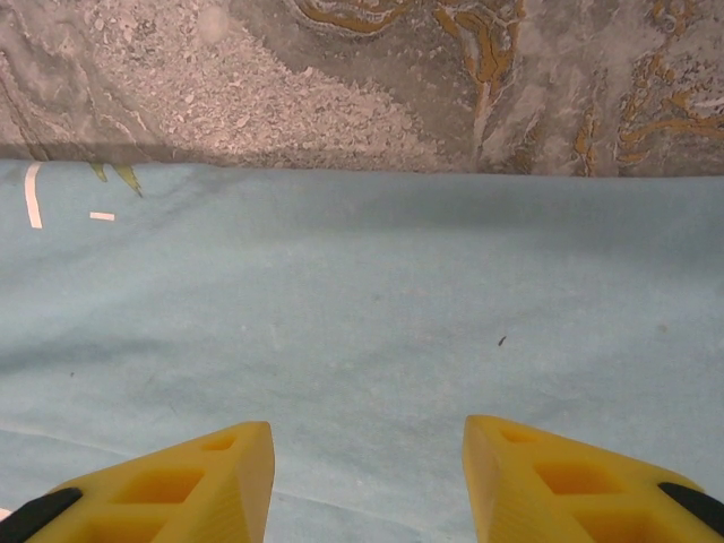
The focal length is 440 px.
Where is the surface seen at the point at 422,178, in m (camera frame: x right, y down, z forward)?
(0.019, -0.031, 0.145)

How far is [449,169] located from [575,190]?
39 millimetres

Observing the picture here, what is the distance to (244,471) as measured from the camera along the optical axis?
2.96 inches

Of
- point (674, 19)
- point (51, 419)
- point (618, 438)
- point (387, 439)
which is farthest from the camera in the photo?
point (51, 419)

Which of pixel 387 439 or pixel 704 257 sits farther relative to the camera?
pixel 387 439

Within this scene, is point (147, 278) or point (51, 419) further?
point (51, 419)

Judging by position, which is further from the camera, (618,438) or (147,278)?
(147,278)

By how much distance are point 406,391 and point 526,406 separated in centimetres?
4.2

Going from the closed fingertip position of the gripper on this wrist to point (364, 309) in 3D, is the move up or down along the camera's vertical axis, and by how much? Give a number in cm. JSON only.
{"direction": "up", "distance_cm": 2.2}

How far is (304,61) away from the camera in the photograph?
14.8 centimetres

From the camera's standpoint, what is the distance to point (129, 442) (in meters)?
0.199

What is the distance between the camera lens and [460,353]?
154 mm

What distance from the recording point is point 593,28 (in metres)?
0.127

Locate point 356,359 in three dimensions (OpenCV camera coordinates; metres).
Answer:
(-0.002, 0.032, 0.165)

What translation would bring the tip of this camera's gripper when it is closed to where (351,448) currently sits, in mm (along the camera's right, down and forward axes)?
(-6, 34, 79)

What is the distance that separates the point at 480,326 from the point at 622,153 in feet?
0.226

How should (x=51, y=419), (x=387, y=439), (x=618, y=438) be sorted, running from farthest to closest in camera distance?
(x=51, y=419)
(x=387, y=439)
(x=618, y=438)

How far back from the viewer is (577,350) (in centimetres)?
14.5

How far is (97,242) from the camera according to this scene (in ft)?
0.588

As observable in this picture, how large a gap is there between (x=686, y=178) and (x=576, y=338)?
0.057 meters

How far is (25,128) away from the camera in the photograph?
18.1 centimetres

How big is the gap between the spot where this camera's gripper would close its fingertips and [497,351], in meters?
0.074

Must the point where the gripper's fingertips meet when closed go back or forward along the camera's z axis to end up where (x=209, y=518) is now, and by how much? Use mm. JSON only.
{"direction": "back", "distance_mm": 33}

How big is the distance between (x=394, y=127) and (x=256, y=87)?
0.051m

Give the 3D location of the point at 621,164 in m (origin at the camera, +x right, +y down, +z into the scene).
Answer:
(0.078, -0.032, 0.132)

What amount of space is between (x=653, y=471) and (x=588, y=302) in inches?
3.25

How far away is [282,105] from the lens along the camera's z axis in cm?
15.3
